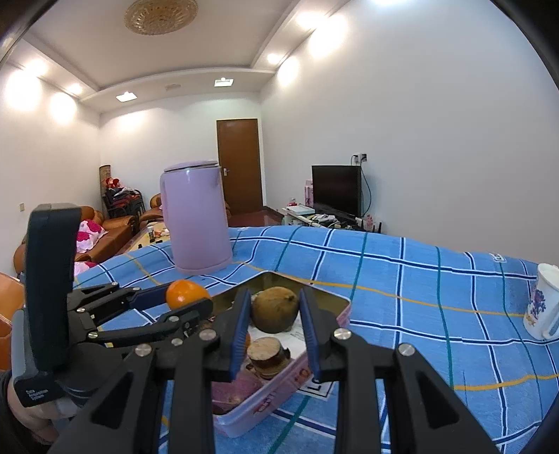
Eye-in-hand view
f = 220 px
**Question:** What's the depth of the spot at pixel column 399, row 174 in this frame? Measure in cm. Answer in JSON.
**Answer:** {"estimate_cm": 142}

**Question:** What is the depth value of the spot at pixel column 147, row 164? Measure in cm. Answer in JSON.
**Answer:** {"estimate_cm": 366}

**Question:** What is the direct line distance between the spot at pixel column 202, row 255 and the spot at pixel column 147, row 164? Measure in cm. Answer in JSON.
**Answer:** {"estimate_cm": 431}

**Question:** What's the distance between the spot at pixel column 125, row 346 and the spot at pixel column 399, row 174? Measure in cm. Answer in JSON.
**Answer:** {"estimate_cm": 173}

**Question:** Give the depth of the spot at pixel column 125, row 346 relative to the camera. Measure in cm. Answer in JSON.
**Answer:** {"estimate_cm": 9}

**Question:** Tell me the distance between the camera and the spot at pixel column 285, row 149. Measure in cm. Answer in JSON.
**Answer:** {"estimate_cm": 332}

**Question:** Tell which is farther away: the spot at pixel column 372, row 91 or the spot at pixel column 314, row 94. Answer in JSON.
**Answer:** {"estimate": "spot at pixel column 314, row 94"}

**Question:** distance camera the spot at pixel column 202, row 255
Measure in cm. Answer in JSON.
**Answer:** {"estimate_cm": 42}

